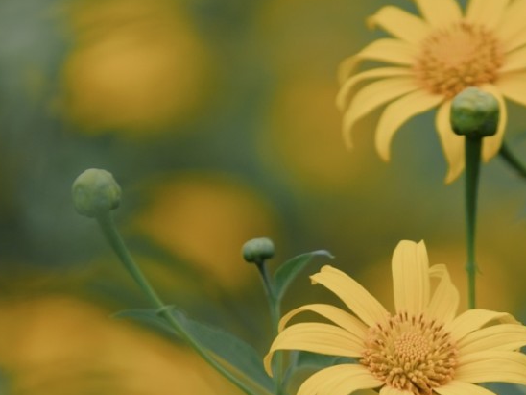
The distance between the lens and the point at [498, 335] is 73.6 centimeters.
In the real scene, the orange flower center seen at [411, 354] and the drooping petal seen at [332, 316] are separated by 3.0 centimeters, point to point.
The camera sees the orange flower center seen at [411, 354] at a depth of 73.6 centimeters.
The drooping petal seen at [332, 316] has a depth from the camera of 74.1 centimeters.
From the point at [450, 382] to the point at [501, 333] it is 2.3 centimeters.
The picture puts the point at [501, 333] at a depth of 73.5 centimeters.
